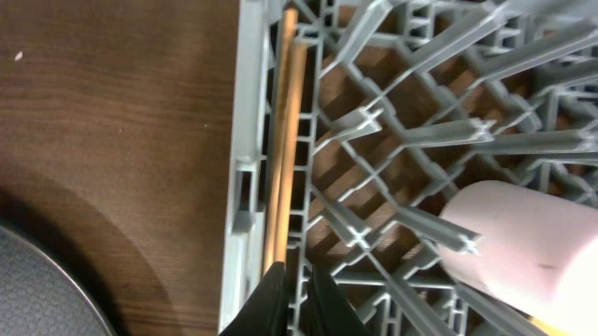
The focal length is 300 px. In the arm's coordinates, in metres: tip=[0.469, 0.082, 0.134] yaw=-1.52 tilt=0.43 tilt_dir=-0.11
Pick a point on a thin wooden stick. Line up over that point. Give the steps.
Thin wooden stick: at (290, 21)
Going straight down, the gripper lands at: (284, 218)
Gap right in the image: about 0.003 m
Gap up in the image: about 0.132 m
Image right, in the arm's axes = (cos(yaw), sin(yaw)) = (cos(-1.52), sin(-1.52)) = (0.051, -0.999)
Image up, in the arm's axes = (-sin(yaw), cos(yaw)) = (0.999, 0.051)
Move = gap right * image right + gap up * image up = 0.003 * (0.051, -0.999) + 0.132 * (0.999, 0.051) = (0.132, 0.004) m
Target = tip + move = (0.469, 0.082) + (0.132, 0.004) = (0.601, 0.086) m
Length of the move = sqrt(0.132^2 + 0.004^2) = 0.132 m
Lined up already (within 0.02 m)? 0.132 >= 0.02, so no
